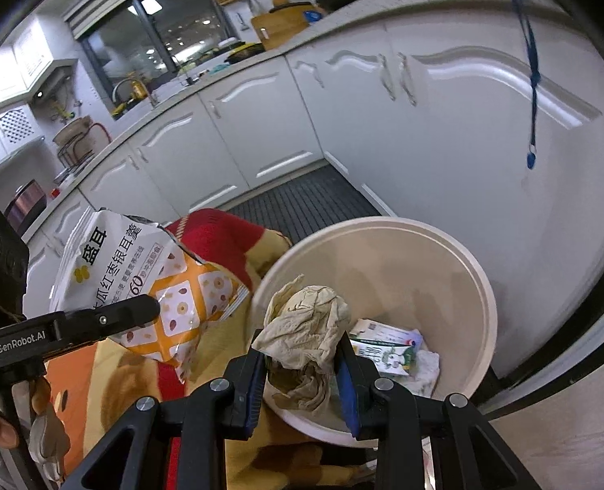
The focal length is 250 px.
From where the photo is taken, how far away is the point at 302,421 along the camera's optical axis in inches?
6.72

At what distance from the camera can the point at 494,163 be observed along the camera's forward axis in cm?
26.8

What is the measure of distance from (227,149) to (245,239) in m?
1.04

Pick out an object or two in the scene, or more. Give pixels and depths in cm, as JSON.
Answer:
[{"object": "milk carton", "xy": [387, 347], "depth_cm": 34.9}, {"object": "crumpled paper wad", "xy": [306, 319], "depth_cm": 9.5}, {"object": "cream bin", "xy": [484, 295], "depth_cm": 19.5}]

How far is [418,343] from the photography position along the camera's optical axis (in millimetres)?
366

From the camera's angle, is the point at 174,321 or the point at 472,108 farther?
the point at 472,108

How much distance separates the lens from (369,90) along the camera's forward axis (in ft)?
1.72

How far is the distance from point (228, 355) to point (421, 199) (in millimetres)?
552

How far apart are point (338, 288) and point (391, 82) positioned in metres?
0.43

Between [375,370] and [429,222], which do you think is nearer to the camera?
[375,370]

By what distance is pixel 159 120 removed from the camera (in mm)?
1028

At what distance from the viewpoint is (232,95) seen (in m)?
1.07

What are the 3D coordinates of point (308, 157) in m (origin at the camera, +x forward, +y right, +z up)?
(1.391, 0.040, 0.511)

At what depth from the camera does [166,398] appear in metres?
0.15

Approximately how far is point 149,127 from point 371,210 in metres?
1.18

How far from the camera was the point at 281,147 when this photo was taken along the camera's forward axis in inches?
52.06

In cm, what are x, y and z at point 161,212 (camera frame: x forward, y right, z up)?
(134.4, -85.0, 22.0)

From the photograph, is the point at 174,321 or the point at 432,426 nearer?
the point at 432,426
